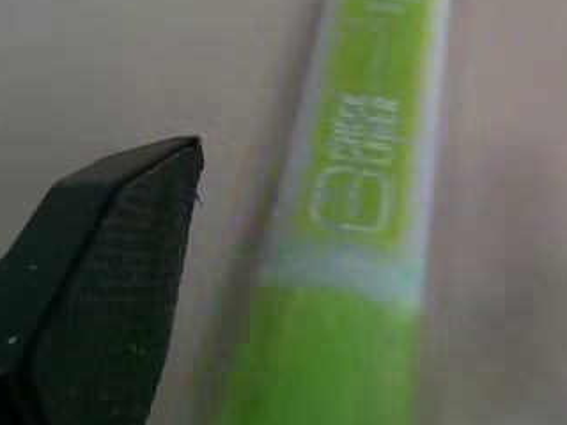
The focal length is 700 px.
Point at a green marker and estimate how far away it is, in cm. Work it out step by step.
Location: (339, 314)
Edges: (261, 245), (426, 263)
Span in the image = √((426 − 261)² + (263 − 245)²) = 166 px
Physical span ≈ 2.7 cm
Distance = focal length × physical span / span in the image = 700 × 2.7 / 166 = 11.4 cm
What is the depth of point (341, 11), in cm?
15.0
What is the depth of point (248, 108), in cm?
14.5
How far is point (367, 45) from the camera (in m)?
0.142
